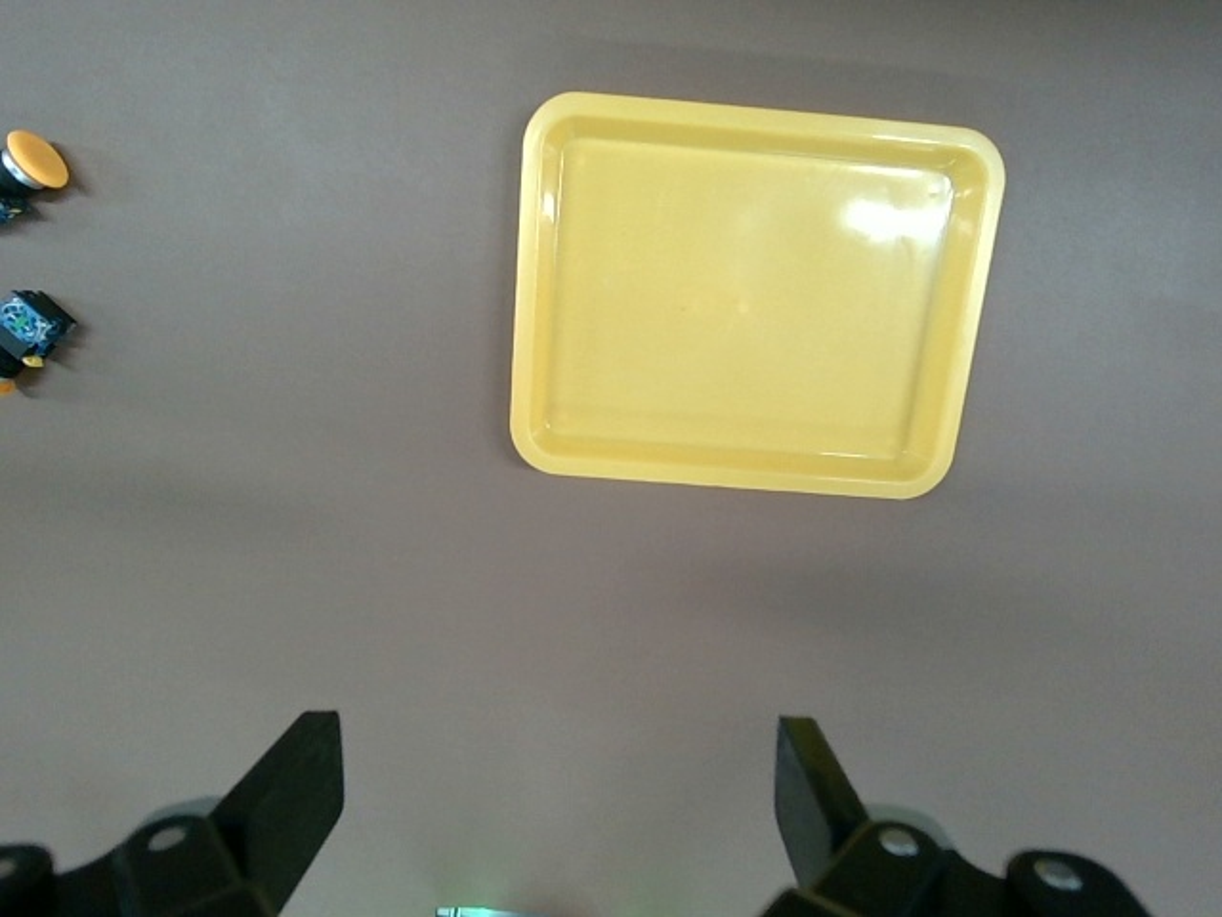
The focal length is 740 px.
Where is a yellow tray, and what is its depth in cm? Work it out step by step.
Pixel: (755, 287)
Endpoints: (516, 279), (980, 317)
Apparent size = sqrt((980 - 516)^2 + (317 - 279)^2) = 466 px
Actual size ≈ 33.8 cm
Distance from the camera = focal length * actual size / apparent size = 740 * 33.8 / 466 = 53.7 cm
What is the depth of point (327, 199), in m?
0.532
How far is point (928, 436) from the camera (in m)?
0.564
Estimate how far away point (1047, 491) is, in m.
0.590
